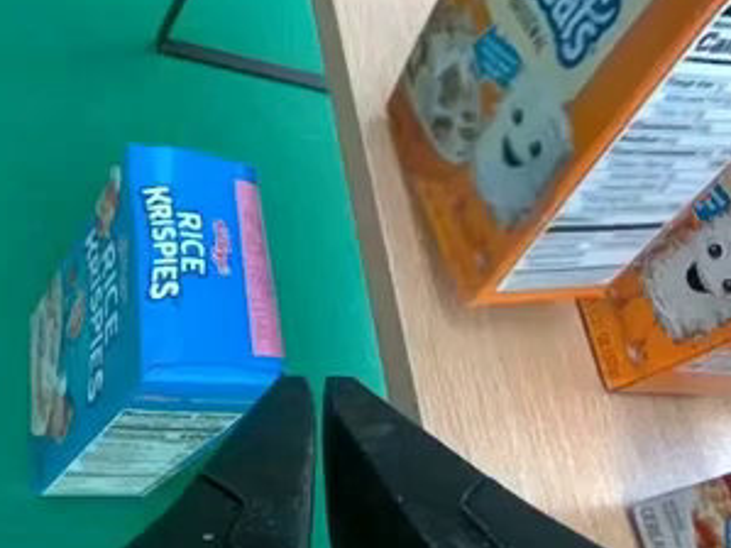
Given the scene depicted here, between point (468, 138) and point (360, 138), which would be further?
point (360, 138)

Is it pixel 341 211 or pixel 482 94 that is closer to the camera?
pixel 482 94

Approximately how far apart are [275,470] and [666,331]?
170 mm

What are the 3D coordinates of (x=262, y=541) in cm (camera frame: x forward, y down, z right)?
(6.3, 2.1, -0.8)

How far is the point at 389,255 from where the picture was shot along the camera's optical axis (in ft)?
0.705

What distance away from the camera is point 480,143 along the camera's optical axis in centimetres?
19.9

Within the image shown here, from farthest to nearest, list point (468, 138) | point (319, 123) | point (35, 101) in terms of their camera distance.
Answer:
1. point (319, 123)
2. point (35, 101)
3. point (468, 138)

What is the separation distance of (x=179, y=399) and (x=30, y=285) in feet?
0.462

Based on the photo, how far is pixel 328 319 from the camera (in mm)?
387

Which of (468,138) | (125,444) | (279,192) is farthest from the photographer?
(279,192)

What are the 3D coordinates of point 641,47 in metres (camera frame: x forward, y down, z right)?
(0.157, -0.042, 0.051)

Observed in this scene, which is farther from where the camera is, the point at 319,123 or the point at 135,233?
the point at 319,123

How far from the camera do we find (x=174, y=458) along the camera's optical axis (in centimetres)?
24.8

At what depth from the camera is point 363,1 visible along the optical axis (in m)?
0.263

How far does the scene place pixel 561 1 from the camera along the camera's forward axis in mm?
174

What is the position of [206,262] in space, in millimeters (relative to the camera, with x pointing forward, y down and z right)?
(207, -3, -42)

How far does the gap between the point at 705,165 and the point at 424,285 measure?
0.071m

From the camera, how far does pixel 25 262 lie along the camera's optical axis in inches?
12.25

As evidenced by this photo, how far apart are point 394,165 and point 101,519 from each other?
0.168 metres

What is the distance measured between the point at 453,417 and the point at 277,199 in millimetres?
226

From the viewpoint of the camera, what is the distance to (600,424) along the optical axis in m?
0.228

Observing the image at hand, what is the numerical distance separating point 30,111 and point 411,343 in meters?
0.234

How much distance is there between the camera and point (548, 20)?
0.177 m
